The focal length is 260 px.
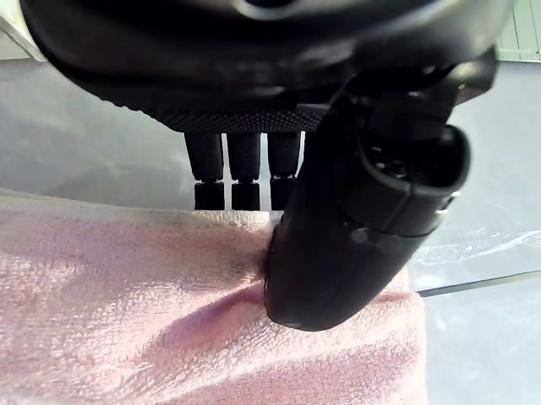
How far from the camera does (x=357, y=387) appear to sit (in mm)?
116

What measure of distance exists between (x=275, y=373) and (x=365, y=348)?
4.3cm

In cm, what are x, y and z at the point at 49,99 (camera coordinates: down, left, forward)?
(-7.8, 16.2, 17.7)

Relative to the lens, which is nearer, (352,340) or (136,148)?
(352,340)

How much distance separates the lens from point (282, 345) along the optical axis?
0.10 m

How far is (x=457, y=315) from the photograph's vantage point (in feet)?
0.74

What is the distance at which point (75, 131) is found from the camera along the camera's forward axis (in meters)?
0.18

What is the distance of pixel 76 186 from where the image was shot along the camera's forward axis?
17.8 cm

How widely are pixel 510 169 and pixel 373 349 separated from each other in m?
0.24

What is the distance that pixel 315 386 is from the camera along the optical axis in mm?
110

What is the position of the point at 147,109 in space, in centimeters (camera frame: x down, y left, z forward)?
(-2.3, 3.0, 5.8)

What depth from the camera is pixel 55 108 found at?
0.581 feet

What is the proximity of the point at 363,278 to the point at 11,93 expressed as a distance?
253 mm

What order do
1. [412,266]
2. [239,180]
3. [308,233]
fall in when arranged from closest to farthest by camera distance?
[308,233] < [239,180] < [412,266]

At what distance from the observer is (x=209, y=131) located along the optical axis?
0.08 m

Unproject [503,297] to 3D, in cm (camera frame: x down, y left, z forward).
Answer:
(7.9, -20.4, 23.7)

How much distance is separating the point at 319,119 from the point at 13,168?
21.9 centimetres

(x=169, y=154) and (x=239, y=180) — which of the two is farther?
(x=169, y=154)

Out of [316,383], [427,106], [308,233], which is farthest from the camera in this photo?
[316,383]

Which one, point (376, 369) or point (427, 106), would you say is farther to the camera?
point (376, 369)

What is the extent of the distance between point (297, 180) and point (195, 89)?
0.112 ft

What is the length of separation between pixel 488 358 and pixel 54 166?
1.260 ft

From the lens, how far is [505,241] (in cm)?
24.1
